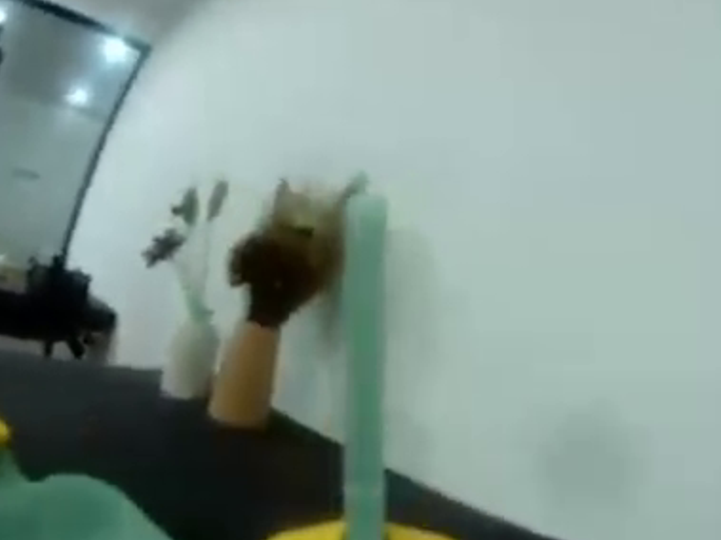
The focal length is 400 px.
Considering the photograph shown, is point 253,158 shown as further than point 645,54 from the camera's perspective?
Yes

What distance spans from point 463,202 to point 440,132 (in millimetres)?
129

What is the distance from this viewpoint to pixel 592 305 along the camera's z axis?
15.23 inches

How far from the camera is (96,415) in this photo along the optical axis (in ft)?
1.17

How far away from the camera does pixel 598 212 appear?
407mm

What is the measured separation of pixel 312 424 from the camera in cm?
56.8

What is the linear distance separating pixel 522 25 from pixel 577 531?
72.3 cm

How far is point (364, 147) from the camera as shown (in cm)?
65.0

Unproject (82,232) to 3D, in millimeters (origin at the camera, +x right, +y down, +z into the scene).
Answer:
(-1428, -252, 1705)

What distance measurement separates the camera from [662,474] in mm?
286

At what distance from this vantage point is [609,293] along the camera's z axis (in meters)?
0.38

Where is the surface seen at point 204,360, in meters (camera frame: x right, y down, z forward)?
(-0.229, 0.126, 0.542)

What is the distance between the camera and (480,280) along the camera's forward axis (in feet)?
1.56

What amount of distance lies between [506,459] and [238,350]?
1.158 ft

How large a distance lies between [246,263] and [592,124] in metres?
0.48

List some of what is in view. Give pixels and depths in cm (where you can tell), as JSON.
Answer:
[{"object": "black tabletop", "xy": [295, 466], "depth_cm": 40.0}, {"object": "pale green broom handle", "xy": [362, 371]}]

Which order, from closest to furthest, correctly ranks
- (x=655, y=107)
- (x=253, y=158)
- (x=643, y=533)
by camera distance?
(x=643, y=533)
(x=655, y=107)
(x=253, y=158)
